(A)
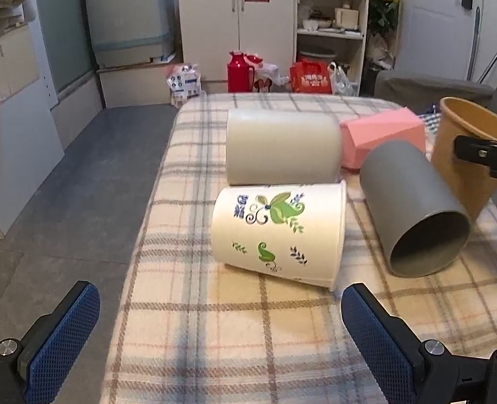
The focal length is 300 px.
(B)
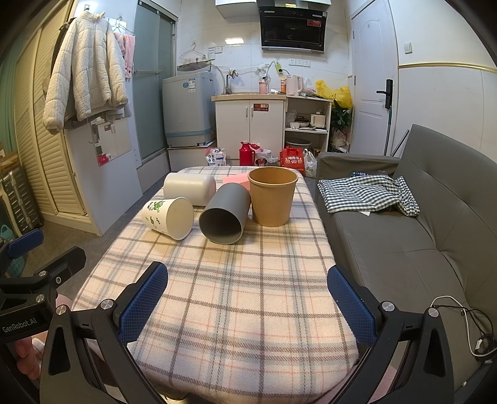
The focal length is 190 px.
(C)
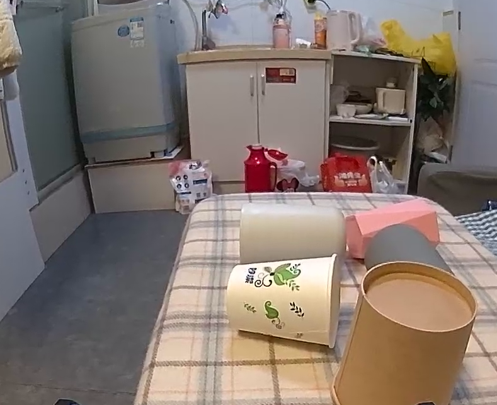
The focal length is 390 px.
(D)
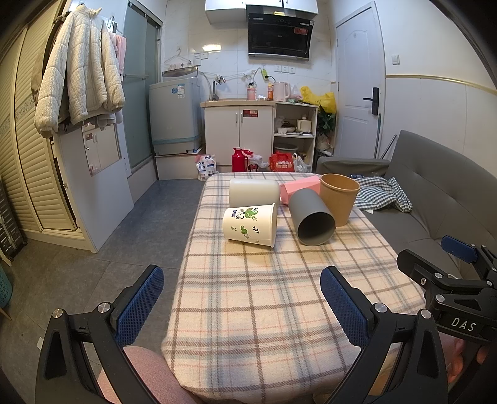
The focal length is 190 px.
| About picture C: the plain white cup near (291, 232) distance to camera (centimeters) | 36.4 |
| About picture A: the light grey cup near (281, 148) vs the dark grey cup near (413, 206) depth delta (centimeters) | 6.4 |
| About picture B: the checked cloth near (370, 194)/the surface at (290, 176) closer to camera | surface at (290, 176) |
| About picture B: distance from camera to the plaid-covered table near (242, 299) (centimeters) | 22.3 |
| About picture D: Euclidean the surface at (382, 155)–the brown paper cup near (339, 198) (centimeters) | 130.1 |
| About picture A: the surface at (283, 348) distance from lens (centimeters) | 16.5 |
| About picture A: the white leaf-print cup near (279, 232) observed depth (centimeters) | 16.8 |
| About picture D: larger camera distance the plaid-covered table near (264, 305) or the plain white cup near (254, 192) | plain white cup |
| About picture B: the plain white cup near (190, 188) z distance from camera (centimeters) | 37.5 |
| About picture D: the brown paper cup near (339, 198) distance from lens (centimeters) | 33.1 |
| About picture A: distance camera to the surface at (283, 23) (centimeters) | 155.1 |
